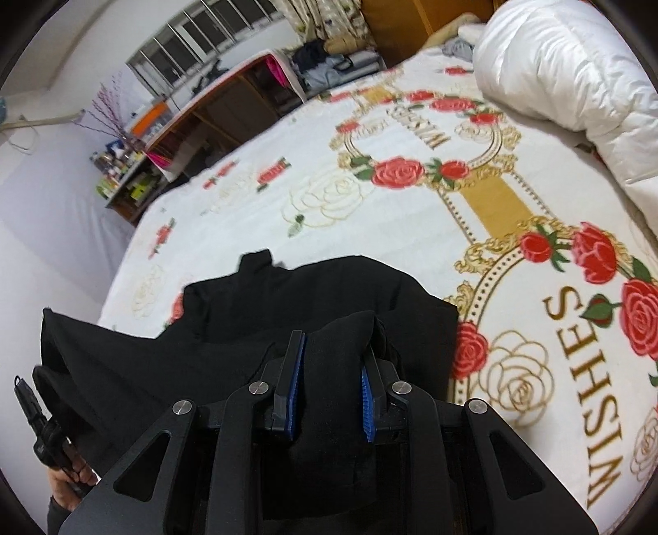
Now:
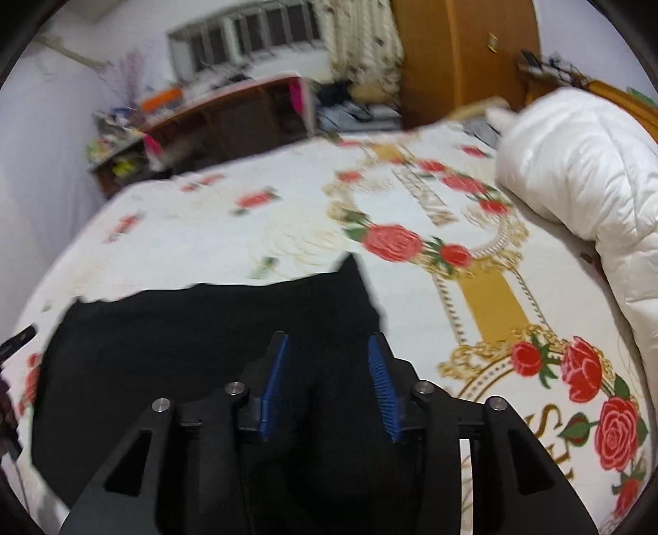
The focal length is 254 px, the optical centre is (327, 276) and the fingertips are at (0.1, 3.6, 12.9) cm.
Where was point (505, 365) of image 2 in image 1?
[515, 255]
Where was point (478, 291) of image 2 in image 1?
[480, 196]
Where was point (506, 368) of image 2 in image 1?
[516, 257]
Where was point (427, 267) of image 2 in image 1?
[431, 186]
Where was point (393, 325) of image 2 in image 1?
[411, 240]
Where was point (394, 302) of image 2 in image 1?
[409, 221]
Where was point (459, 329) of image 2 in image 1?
[468, 230]
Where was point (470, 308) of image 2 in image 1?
[475, 211]
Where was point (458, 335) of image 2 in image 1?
[469, 236]
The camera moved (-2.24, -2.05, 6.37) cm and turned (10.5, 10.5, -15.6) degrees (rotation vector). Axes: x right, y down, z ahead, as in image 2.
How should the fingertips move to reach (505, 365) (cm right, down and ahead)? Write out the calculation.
In image 1: (515, 255)
Lens distortion: large, but it has little effect on this depth
Corrected for the turn = (515, 255) rotated by (-10.5, -10.5, 15.6) degrees = (447, 342)
Parallax in x = 447 - 505 = -58 px
Pixels from centre = 447 - 327 = 120 px
Depth = (focal length * move right - pixels from centre * move ahead) / parallax = (254 * (-2.24) - 120 * 6.37) / (-58) = (-568.96 - 764.4) / (-58) = -1333.36 / (-58) = 23.0 cm
Right of the camera: about 20.9 cm
Down from the camera: about 10.4 cm
From the fingertips = (right, down, depth) - fingertips = (20.9, 10.4, 23.0) - (0.1, 3.6, 12.9) = (20.8, 6.8, 10.1) cm
Between the fingers? no
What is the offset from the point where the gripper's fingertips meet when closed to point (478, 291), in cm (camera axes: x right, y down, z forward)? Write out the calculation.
In image 1: (480, 196)
Lens distortion: too large to triangulate
Depth by eye: about 29.7 cm
Right of the camera: about 20.4 cm
Down from the camera: about 2.1 cm
From the fingertips = (right, down, depth) - fingertips = (20.4, 2.1, 29.7) - (0.1, 3.6, 12.9) = (20.3, -1.5, 16.8) cm
Between the fingers? no
